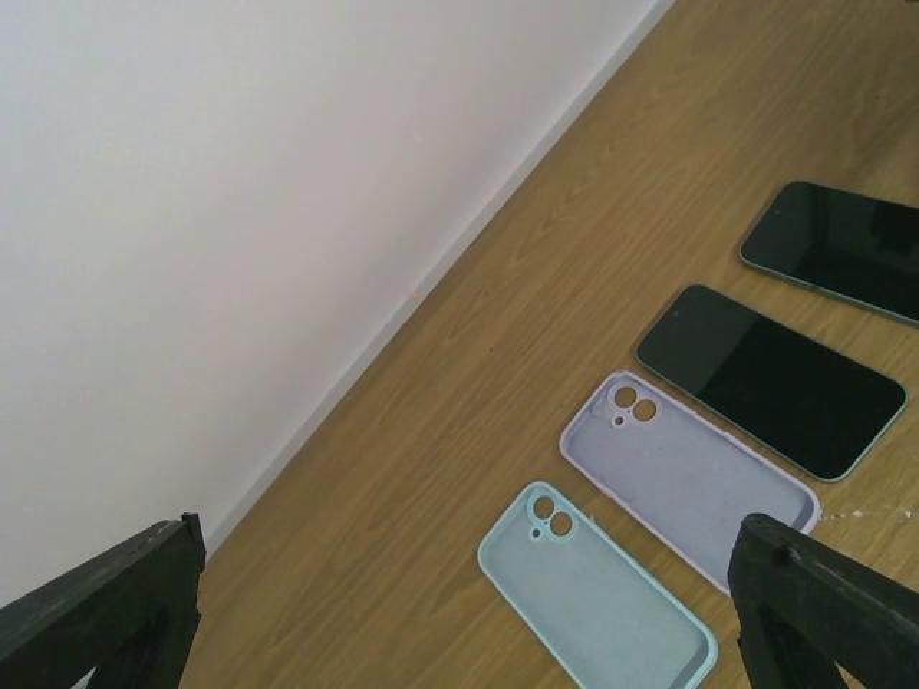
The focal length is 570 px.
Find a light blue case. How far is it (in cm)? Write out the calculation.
Position in the image: (618, 630)
Endpoints: (551, 651), (634, 562)
Span in pixels = sqrt((634 - 551)^2 + (651 - 562)^2) = 122 px
Physical span ≈ 7.7 cm
Depth = focal length * physical span / span in pixels = 570 * 7.7 / 122 = 36.0 cm
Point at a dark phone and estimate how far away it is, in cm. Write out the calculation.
Position in the image: (801, 398)
Endpoints: (667, 308), (873, 441)
Span in pixels = sqrt((873 - 667)^2 + (441 - 308)^2) = 245 px
Physical span ≈ 14.5 cm
Depth = focal length * physical span / span in pixels = 570 * 14.5 / 245 = 33.7 cm
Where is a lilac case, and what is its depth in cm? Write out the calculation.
Position in the image: (681, 474)
Endpoints: (647, 527), (725, 433)
Span in pixels = sqrt((725 - 647)^2 + (527 - 433)^2) = 122 px
Physical span ≈ 7.6 cm
Depth = focal length * physical span / span in pixels = 570 * 7.6 / 122 = 35.5 cm
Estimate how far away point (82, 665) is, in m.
0.067
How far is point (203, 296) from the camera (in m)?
0.450
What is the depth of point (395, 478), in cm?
47.3
